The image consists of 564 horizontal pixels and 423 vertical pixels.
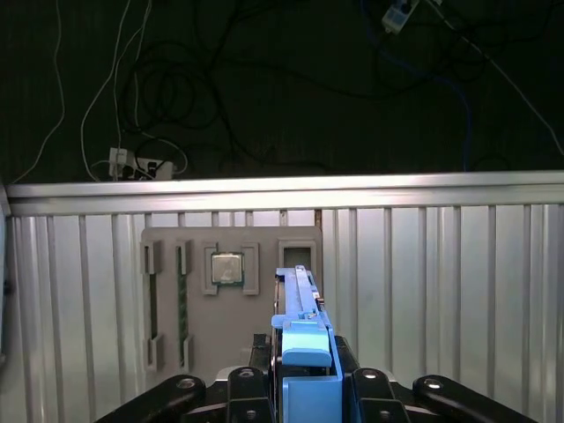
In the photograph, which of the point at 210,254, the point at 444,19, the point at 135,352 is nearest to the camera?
the point at 210,254

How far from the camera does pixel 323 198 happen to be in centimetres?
40.2

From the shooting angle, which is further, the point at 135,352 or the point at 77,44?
the point at 77,44

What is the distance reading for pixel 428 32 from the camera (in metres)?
1.204

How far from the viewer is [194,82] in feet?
4.036

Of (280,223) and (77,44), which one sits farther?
(77,44)

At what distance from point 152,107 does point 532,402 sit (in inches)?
50.33

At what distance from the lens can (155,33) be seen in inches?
48.32

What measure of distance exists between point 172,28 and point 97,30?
0.897ft

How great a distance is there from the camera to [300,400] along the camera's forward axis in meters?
0.118

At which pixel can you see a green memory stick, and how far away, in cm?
(183, 304), 39.6 cm

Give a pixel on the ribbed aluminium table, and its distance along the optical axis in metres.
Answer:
[424, 291], 0.403 metres

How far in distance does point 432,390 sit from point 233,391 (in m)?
0.060

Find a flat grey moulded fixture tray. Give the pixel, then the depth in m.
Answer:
(229, 326), 0.402 m

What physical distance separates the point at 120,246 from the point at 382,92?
42.70 inches

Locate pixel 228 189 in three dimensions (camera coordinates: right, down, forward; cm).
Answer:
(-6.2, -3.0, 40.4)

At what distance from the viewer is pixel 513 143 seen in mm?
1225

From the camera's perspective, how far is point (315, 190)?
0.402 metres

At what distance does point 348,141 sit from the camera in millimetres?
1229

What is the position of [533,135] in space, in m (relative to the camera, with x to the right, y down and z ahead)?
(0.892, -0.287, 1.223)

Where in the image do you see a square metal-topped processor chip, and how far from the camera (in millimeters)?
(227, 267), 388 millimeters
